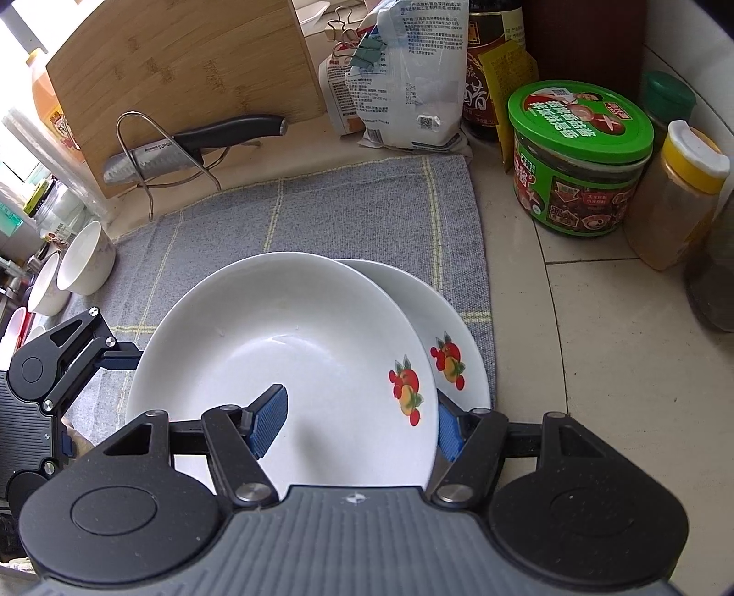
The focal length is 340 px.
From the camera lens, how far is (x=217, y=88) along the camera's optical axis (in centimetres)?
26.2

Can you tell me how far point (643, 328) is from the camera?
6.42 inches

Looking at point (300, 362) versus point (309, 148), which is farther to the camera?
point (309, 148)

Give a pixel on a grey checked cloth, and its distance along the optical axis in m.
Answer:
[321,206], 0.290 m

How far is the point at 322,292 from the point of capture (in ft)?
0.53

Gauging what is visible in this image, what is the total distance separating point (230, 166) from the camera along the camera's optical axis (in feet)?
1.24

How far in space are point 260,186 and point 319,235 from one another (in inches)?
4.42

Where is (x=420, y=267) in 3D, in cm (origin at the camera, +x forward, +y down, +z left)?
(23.0, -3.1, -4.4)

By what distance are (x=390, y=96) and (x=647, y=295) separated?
25.0 centimetres

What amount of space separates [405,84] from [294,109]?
0.354 ft

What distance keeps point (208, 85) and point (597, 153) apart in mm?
333

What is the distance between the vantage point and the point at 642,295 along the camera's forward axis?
0.17m

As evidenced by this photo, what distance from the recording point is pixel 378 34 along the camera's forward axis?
198 mm

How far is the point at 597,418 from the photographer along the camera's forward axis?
0.15 metres

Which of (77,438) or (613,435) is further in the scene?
(77,438)

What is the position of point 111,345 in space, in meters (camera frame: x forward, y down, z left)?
(0.179, 0.020, 0.156)

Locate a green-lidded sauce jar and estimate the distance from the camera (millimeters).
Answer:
[578,156], 145 millimeters

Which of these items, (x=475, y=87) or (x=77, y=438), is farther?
(x=475, y=87)

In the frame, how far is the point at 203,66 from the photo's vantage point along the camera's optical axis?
0.803 feet
